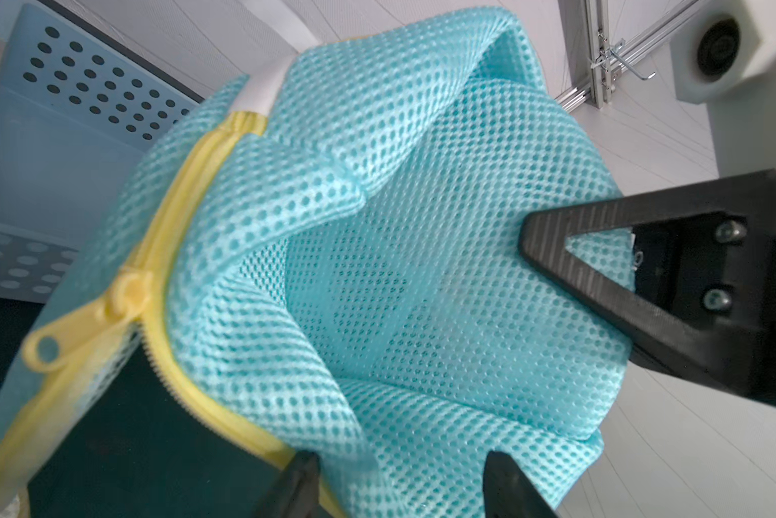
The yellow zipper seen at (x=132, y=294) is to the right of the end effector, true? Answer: no
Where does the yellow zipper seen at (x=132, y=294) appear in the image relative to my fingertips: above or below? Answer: above
